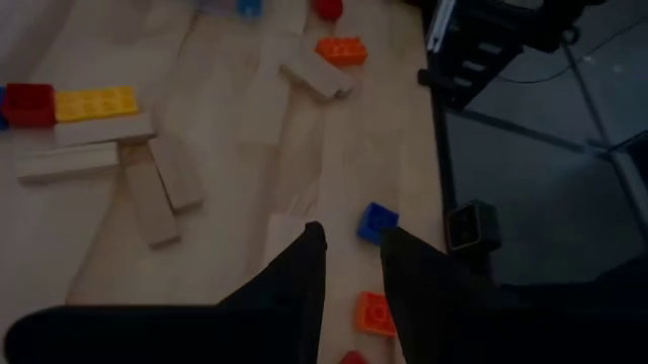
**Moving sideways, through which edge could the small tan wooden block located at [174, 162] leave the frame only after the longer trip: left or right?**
right

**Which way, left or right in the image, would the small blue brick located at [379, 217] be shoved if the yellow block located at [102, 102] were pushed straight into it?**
right

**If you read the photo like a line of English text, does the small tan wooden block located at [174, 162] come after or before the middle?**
before

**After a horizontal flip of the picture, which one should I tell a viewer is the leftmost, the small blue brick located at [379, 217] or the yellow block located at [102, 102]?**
the small blue brick

